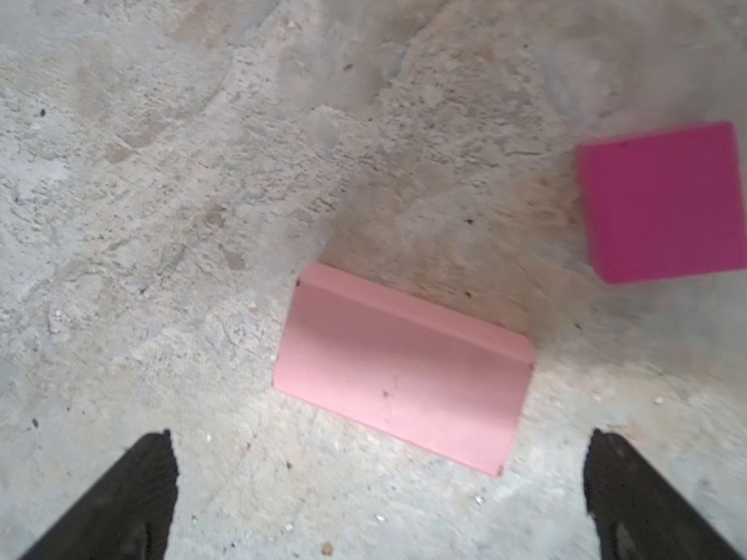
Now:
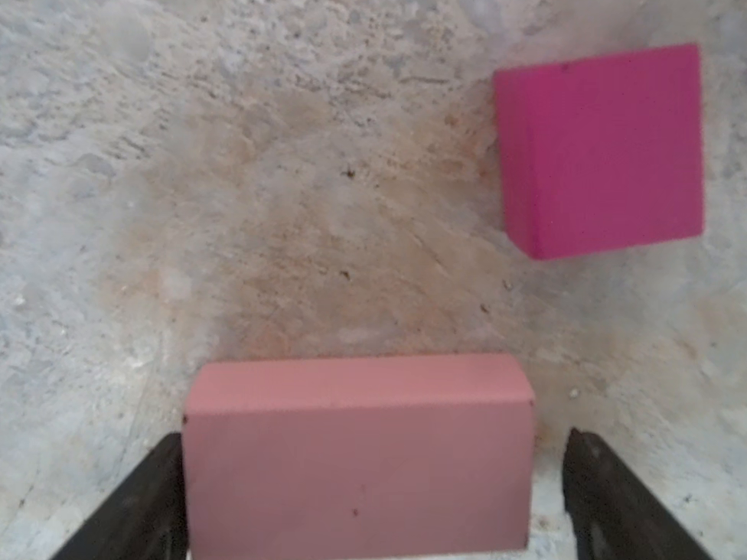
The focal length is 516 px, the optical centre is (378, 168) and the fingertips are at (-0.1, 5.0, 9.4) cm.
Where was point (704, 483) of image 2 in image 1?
out of view
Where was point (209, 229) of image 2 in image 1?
[372, 259]
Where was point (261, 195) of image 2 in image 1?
[407, 236]
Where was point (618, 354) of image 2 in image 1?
[698, 369]
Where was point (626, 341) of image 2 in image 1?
[704, 358]
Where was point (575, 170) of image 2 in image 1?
[635, 216]
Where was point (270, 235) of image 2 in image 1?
[414, 264]
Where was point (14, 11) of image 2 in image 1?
[257, 121]
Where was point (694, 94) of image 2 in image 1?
[733, 158]
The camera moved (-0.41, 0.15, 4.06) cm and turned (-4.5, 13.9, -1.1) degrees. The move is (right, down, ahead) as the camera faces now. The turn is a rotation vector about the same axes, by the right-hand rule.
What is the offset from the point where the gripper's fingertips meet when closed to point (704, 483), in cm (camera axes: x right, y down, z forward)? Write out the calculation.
Same point in image 1: out of view, so can't triangulate
Estimated depth ≈ 11.0 cm
Right of the camera ≈ 7.0 cm
Down from the camera ≈ 6.3 cm
Offset = (right, down, depth) − fingertips = (7.0, 6.3, 11.0) − (-0.1, 5.0, 9.4) = (7.1, 1.3, 1.6) cm
Is that point where the fingertips would close? no
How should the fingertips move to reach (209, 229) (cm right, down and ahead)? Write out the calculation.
Same point in image 1: (372, 259)
Lens distortion: small
Without the rotation = (372, 259) rotated by (4.5, -13.9, 1.1) degrees = (243, 218)
Parallax in x = 243 − 209 = 34 px
Pixels from centre = 243 − 378 = -135 px
Depth = (focal length × move right − pixels from centre × move ahead) / parallax = (516 × (-0.41) − (-135) × 4.06) / 34 = (-211.56 − (-548.1)) / 34 = 336.54 / 34 = 9.9 cm
Right of the camera = (x − centre x) × depth / focal length = (209 − 378) × 9.9 / 516 = -3.2 cm
Down from the camera = (y − centre y) × depth / focal length = (229 − 168) × 9.9 / 516 = 1.2 cm
Offset = (right, down, depth) − fingertips = (-3.2, 1.2, 9.9) − (-0.1, 5.0, 9.4) = (-3.1, -3.8, 0.5) cm
Is that point where the fingertips would close? no
